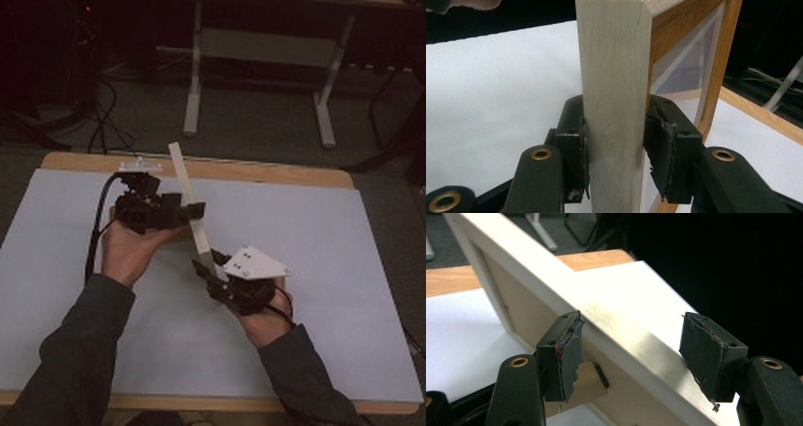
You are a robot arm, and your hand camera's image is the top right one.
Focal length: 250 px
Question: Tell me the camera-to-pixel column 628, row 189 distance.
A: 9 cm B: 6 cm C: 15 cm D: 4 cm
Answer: A

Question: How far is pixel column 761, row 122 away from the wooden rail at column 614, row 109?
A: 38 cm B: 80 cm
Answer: A

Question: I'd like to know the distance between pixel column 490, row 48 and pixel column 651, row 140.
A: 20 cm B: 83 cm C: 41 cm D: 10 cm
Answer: C

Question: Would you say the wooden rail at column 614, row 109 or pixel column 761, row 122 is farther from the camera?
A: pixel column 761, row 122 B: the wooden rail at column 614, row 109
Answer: A

